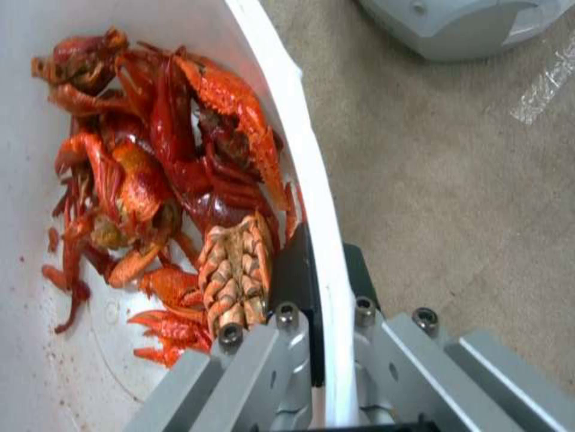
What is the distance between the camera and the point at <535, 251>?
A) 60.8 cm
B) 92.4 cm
A)
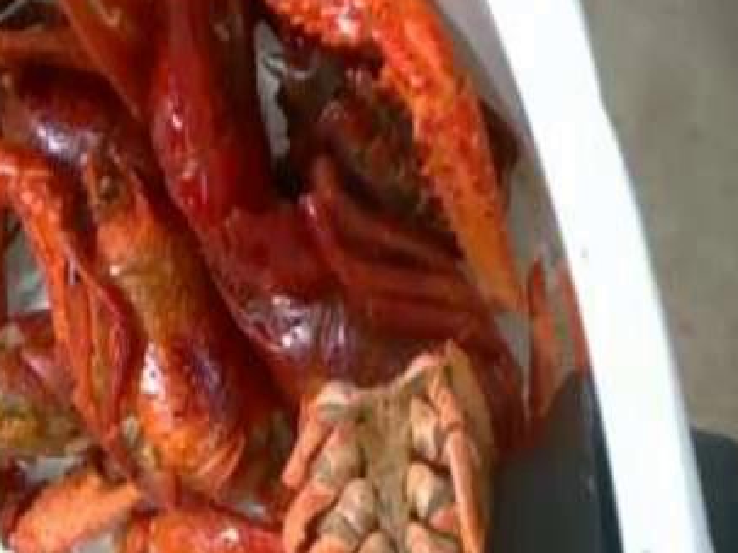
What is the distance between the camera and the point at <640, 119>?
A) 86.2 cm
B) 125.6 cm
A)
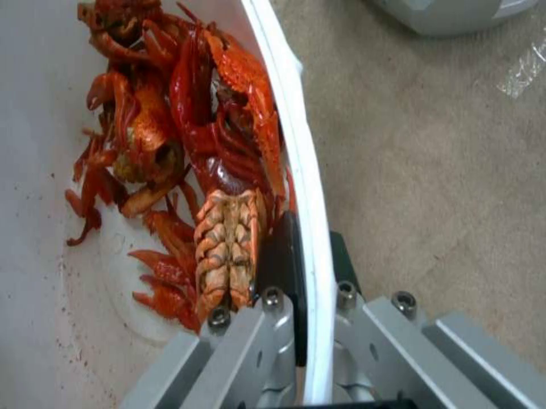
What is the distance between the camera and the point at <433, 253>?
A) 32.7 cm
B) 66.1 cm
B)
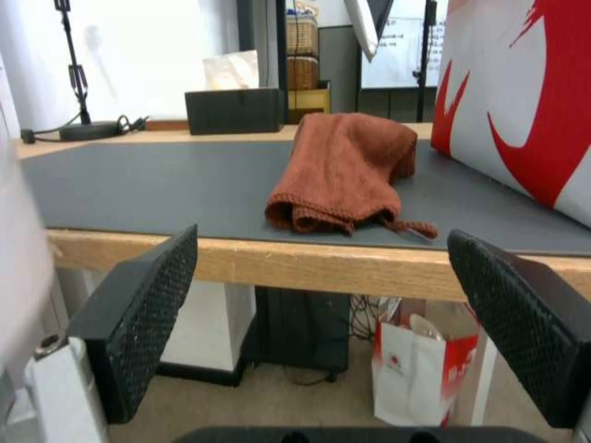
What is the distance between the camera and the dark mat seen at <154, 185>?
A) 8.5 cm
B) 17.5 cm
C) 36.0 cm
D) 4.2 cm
C)
